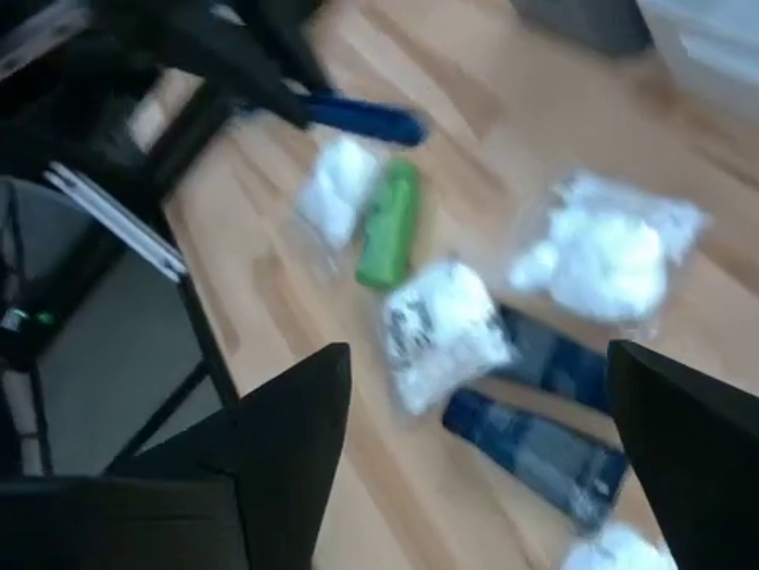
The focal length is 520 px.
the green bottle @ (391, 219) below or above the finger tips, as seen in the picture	Above.
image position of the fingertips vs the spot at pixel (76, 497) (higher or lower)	Higher.
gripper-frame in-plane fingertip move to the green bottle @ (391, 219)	Left 47mm, down 30mm.
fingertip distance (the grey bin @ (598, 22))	275mm.
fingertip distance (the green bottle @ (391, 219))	270mm.
